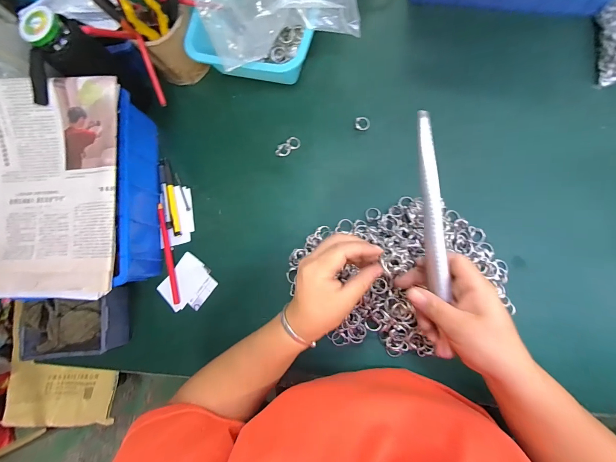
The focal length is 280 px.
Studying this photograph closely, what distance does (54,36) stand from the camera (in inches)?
13.94

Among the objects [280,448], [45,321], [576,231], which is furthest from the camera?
[45,321]

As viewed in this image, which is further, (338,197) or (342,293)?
(338,197)

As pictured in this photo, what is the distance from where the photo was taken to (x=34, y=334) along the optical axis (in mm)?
427

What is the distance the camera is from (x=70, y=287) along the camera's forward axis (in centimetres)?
36.5

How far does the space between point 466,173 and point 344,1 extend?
30.1 centimetres

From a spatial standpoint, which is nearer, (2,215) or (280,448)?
(280,448)

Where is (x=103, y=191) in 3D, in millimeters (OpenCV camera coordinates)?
(-266, -51, 363)

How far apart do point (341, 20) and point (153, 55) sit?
28.8 centimetres

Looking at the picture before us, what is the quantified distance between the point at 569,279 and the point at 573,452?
223 millimetres

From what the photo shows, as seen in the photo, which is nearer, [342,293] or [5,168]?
[342,293]

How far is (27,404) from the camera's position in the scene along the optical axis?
119.3 cm

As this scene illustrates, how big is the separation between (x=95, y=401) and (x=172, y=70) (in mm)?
1302

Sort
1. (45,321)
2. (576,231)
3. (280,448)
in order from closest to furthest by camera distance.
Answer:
(280,448) < (576,231) < (45,321)

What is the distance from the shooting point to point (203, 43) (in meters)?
0.419

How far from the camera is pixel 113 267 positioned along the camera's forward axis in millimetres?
367

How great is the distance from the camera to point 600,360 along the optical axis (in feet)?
1.122

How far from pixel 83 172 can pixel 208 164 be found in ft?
0.547

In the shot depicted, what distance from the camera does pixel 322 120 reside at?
443mm

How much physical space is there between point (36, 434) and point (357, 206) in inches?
61.45

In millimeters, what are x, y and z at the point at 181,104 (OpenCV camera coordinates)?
(-225, -225, 497)

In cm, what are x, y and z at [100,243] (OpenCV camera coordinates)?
(-27.1, 1.6, 36.4)

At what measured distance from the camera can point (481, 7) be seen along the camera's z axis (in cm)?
42.5
